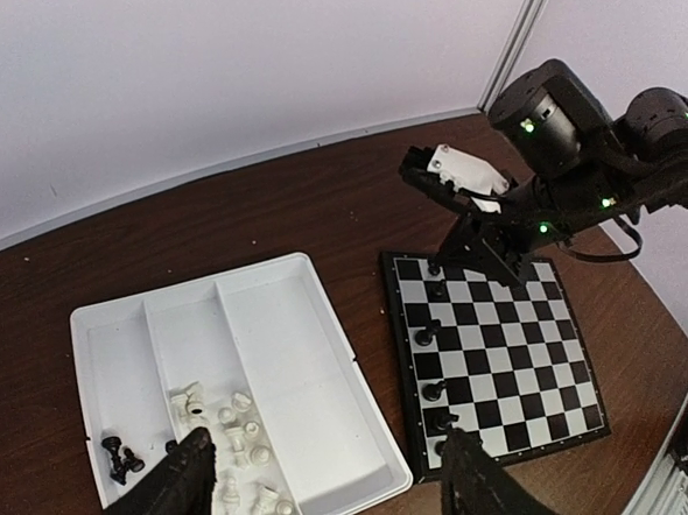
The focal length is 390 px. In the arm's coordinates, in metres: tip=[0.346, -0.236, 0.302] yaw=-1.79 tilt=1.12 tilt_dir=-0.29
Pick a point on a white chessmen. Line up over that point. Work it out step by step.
White chessmen: at (269, 496)
Going straight down, the gripper lands at: (282, 497)
Error right in the picture ≈ -0.012 m
Error up in the picture ≈ -0.001 m
Picture right, in the arm's axes = (cos(yaw), sin(yaw)) = (cos(-1.79), sin(-1.79)) = (-0.217, -0.976)
Picture up, in the arm's axes = (-sin(yaw), cos(yaw)) = (0.976, -0.217)
Move = error right × picture right + error up × picture up = -0.012 × (-0.217, -0.976) + (-0.001) × (0.976, -0.217) = (0.002, 0.012) m
New position = tip + move = (0.346, -0.236) + (0.002, 0.012) = (0.348, -0.224) m
Distance to move = √(0.002² + 0.012²) = 0.012 m
Already lined up (within 0.02 m)? 0.012 < 0.02, so yes
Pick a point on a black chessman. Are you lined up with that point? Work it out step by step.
Black chessman: at (425, 334)
Going straight down, the gripper lands at: (282, 497)
Error right in the picture ≈ 0.145 m
Error up in the picture ≈ 0.173 m
Picture right, in the arm's axes = (cos(yaw), sin(yaw)) = (cos(-1.79), sin(-1.79)) = (-0.217, -0.976)
Picture up, in the arm's axes = (-sin(yaw), cos(yaw)) = (0.976, -0.217)
Move = error right × picture right + error up × picture up = 0.145 × (-0.217, -0.976) + 0.173 × (0.976, -0.217) = (0.137, -0.179) m
New position = tip + move = (0.346, -0.236) + (0.137, -0.179) = (0.483, -0.415) m
Distance to move = √(0.137² + (-0.179)²) = 0.225 m
Lined up (within 0.02 m)? 0.225 ≥ 0.02, so no
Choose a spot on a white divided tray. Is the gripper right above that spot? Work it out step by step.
White divided tray: at (257, 331)
Going straight down, the gripper lands at: (282, 497)
Error right in the picture ≈ -0.038 m
Error up in the picture ≈ 0.173 m
Picture right, in the arm's axes = (cos(yaw), sin(yaw)) = (cos(-1.79), sin(-1.79)) = (-0.217, -0.976)
Picture up, in the arm's axes = (-sin(yaw), cos(yaw)) = (0.976, -0.217)
Move = error right × picture right + error up × picture up = -0.038 × (-0.217, -0.976) + 0.173 × (0.976, -0.217) = (0.177, 0.000) m
New position = tip + move = (0.346, -0.236) + (0.177, 0.000) = (0.523, -0.236) m
Distance to move = √(0.177² + 0.000²) = 0.177 m
Lined up (within 0.02 m)? 0.177 ≥ 0.02, so no
